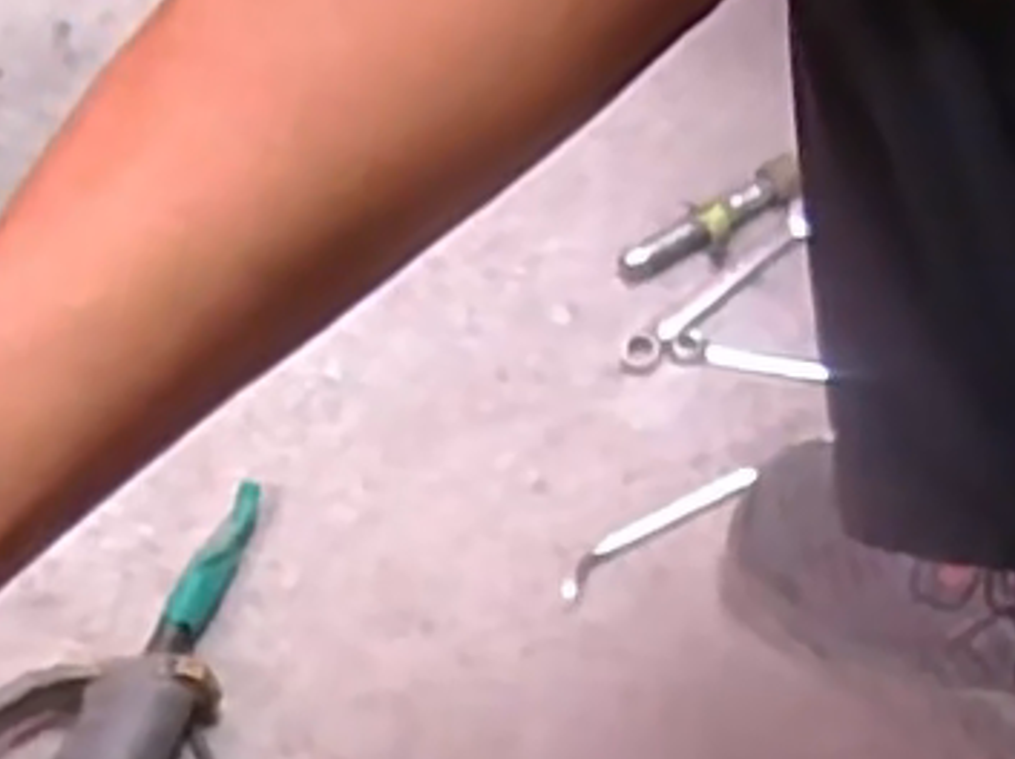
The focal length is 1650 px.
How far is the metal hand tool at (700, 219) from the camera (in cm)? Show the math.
Edge pixels: (626, 284), (798, 168)
Real size parallel to the image plane ≈ 10.8 cm
Size in the image = √((798 − 626)² + (284 − 168)²) = 207 px
Distance from the camera = focal length × real size ÷ size in the image = 1650 × 10.8 ÷ 207 = 86.1 cm
